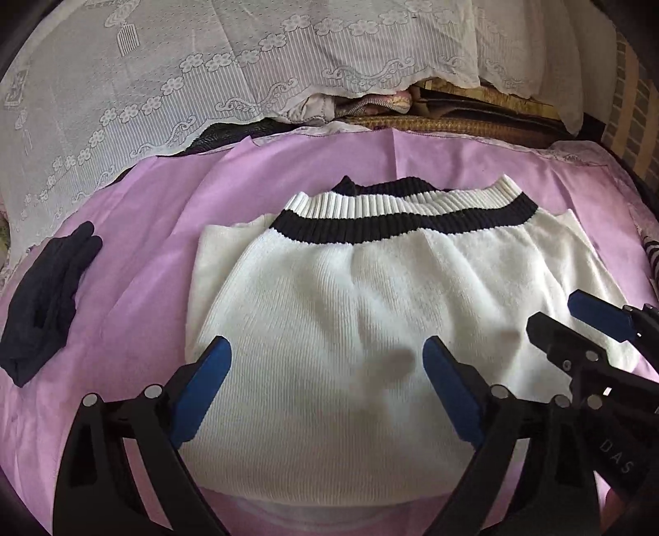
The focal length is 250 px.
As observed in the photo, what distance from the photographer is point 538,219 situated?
0.603 feet

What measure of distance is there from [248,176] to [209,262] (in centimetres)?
15.6

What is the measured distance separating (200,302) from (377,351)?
126 millimetres

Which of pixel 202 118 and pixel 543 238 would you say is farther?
pixel 202 118

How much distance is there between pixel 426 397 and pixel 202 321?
14.5cm

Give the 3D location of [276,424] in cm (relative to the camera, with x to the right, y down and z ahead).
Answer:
(-2.6, 7.9, 11.3)

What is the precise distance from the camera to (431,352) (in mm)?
105

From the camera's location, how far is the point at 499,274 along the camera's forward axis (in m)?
0.151

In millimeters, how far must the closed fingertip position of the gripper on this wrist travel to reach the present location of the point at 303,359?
19

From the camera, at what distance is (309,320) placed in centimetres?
15.0

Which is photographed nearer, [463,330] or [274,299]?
[463,330]

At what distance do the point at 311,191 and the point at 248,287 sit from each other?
14.3cm

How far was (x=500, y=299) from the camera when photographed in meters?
0.138

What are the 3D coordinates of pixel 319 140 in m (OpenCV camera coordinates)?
(-0.011, -0.191, 0.336)

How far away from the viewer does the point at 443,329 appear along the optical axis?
5.28 inches

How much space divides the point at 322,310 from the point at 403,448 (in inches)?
3.64

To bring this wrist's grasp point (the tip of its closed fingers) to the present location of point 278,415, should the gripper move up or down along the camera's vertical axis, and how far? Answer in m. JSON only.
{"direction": "down", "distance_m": 0.040}

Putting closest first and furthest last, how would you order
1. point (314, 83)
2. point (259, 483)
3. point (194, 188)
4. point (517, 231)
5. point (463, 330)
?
point (259, 483) → point (463, 330) → point (517, 231) → point (194, 188) → point (314, 83)

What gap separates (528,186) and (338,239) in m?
0.270

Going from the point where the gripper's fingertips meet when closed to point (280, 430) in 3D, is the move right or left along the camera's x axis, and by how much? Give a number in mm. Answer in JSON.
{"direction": "left", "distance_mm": 24}

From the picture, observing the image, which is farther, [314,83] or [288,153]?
[314,83]

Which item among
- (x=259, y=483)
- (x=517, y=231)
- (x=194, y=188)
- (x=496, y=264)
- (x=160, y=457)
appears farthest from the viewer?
(x=194, y=188)

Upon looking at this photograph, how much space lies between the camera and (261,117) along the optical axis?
17.17 inches

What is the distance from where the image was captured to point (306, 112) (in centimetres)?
42.9

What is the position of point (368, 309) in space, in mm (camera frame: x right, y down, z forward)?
(25, 23, 149)

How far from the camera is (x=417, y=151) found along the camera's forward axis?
0.292m

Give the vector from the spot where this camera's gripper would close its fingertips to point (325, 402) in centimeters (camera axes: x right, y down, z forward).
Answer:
(-0.1, 3.2, -1.2)
